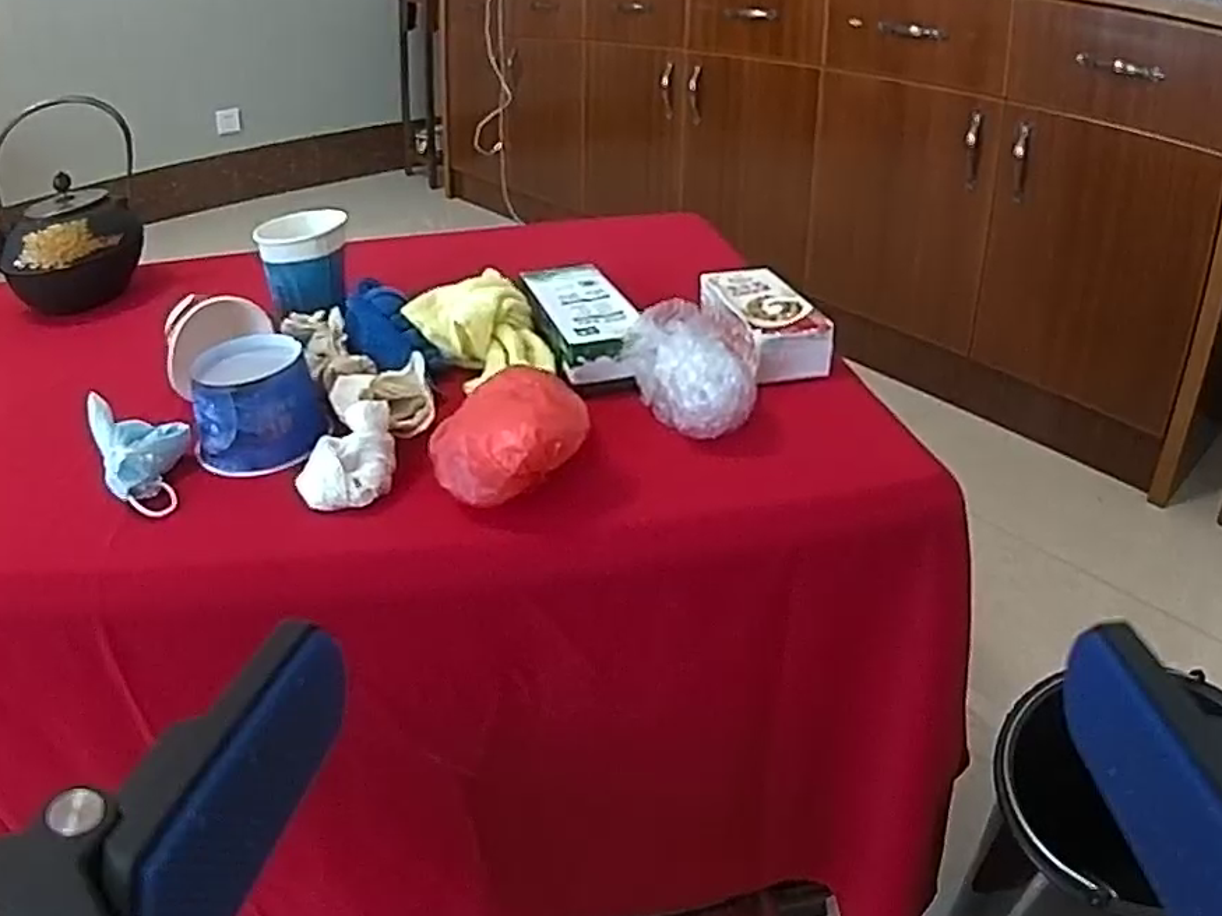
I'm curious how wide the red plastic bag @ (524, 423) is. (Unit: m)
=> Approx. 0.076 meters.
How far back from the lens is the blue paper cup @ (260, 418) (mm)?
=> Approx. 411 millimeters.
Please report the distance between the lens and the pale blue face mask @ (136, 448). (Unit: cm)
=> Approx. 38.2 centimeters.
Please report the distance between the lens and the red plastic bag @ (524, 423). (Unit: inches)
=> Approx. 15.0 inches.
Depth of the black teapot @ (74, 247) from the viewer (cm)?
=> Approx. 58.6 centimeters.
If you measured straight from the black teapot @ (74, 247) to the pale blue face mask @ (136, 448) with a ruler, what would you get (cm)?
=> Approx. 34.9 centimeters.
